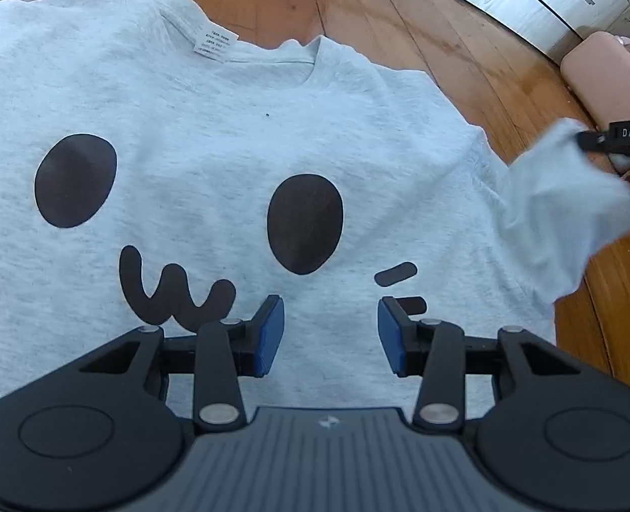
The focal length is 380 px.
- So how much further back is point (245,134) than point (413,445), then? Answer in a sentence.
- It's 14.7 centimetres farther away.
- So how much further back is point (30,230) than point (514,340), then? Answer in a sentence.
- It's 4.7 centimetres farther away.
- What is the distance between the camera and point (404,493)? Tell me briefly.
- Roughly 4.6 centimetres.
- Need the closer of point (114,387) and point (57,481) to the camera. Tell me briefly.
- Point (57,481), it seems.
- Could you work out the distance between point (57,481) and point (114,387)? Tell me briefly.
- 2.7 centimetres or so.
- Point (30,230) from point (404,493), distance? Tell me briefly.
- Close to 17.1 centimetres.
- Distance from point (413,445) to point (514,340)? Answer in a sentence.
- It's about 4.7 centimetres.
